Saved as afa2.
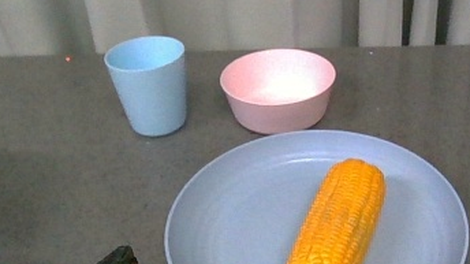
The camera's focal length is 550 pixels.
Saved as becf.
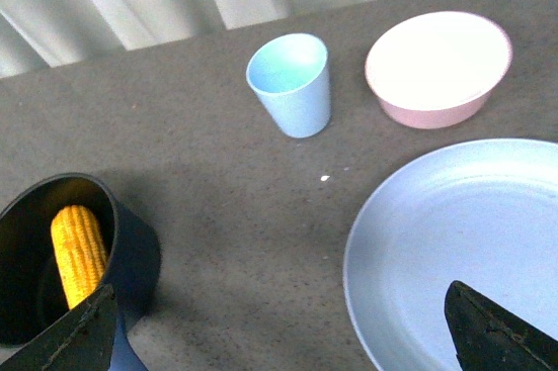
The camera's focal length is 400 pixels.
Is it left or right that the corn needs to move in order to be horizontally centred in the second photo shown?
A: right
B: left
A

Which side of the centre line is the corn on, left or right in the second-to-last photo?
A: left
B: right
B

